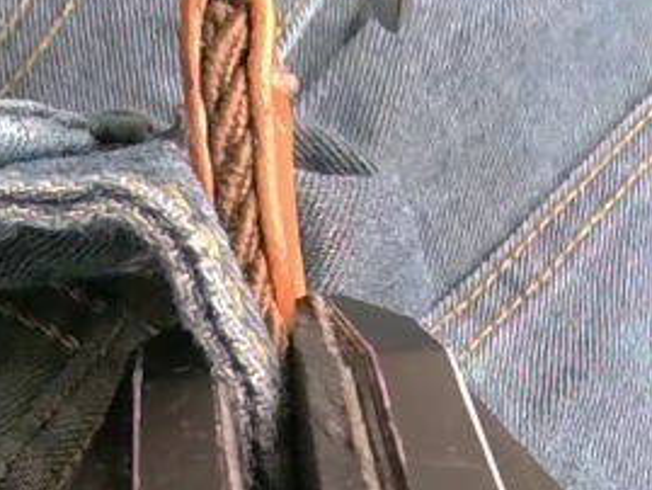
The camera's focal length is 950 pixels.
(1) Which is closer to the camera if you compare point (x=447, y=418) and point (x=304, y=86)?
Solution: point (x=447, y=418)
